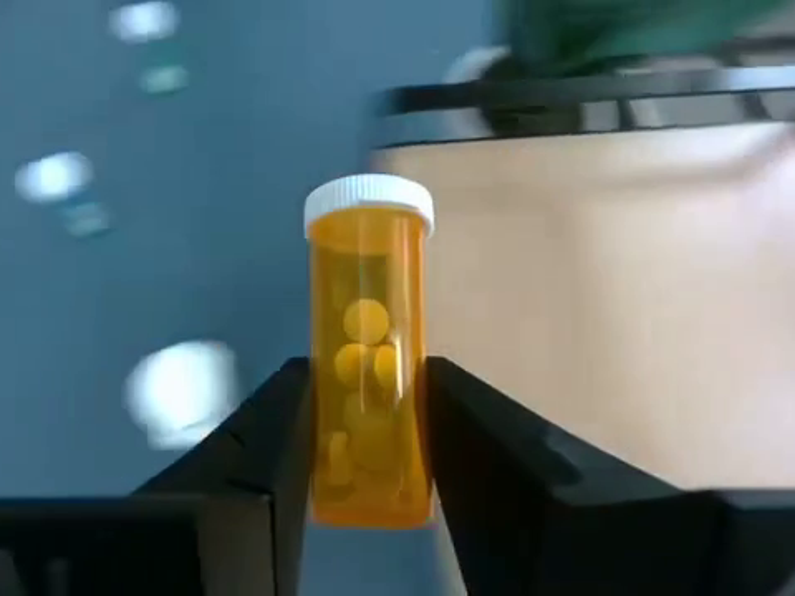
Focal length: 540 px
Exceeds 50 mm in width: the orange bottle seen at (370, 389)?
no
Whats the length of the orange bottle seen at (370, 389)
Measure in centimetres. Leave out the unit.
5.7
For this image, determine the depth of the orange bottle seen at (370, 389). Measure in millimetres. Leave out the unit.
95
